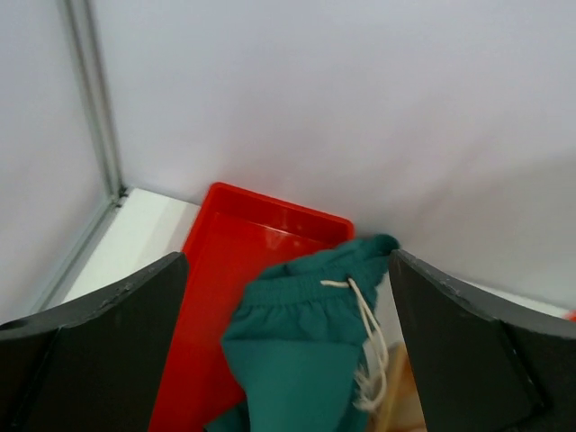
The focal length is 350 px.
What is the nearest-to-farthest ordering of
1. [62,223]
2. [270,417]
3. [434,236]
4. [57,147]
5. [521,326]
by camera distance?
[521,326] → [270,417] → [57,147] → [62,223] → [434,236]

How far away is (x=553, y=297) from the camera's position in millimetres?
773

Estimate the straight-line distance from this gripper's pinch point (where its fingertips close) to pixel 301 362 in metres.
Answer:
0.353

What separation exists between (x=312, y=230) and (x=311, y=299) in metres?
0.183

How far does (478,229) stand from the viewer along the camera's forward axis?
0.650m

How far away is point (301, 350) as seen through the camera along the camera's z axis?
469 millimetres

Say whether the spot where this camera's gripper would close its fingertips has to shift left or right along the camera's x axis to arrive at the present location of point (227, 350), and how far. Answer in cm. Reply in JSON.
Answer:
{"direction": "left", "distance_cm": 8.6}

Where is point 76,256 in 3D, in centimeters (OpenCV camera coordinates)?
(-39.3, 7.2, 64.1)

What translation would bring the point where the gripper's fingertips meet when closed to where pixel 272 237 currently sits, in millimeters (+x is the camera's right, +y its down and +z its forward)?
(-34, 23, 570)

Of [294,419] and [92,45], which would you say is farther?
[92,45]

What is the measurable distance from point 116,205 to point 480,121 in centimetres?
67.2

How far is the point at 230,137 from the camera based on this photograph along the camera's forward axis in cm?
59.1

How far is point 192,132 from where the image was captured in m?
0.597

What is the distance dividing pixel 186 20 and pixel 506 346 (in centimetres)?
51.2

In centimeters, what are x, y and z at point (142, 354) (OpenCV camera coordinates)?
(-4.4, 4.1, 10.4)

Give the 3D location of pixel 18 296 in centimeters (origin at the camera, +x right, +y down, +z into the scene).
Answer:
(-41.6, 12.2, 53.1)

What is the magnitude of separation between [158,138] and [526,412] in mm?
646

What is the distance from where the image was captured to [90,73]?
52.0cm

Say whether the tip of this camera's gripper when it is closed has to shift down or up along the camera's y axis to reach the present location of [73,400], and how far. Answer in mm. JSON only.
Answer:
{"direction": "down", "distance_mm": 21}

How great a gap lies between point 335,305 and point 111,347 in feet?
1.610

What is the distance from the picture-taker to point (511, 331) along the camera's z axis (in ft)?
0.223

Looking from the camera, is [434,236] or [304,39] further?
[434,236]

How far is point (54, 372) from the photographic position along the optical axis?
2.60 inches

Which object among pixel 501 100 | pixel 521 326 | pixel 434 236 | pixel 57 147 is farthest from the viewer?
pixel 434 236

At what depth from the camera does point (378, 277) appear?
2.091ft

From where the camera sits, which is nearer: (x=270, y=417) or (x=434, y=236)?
(x=270, y=417)

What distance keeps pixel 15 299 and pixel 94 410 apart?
0.585 metres
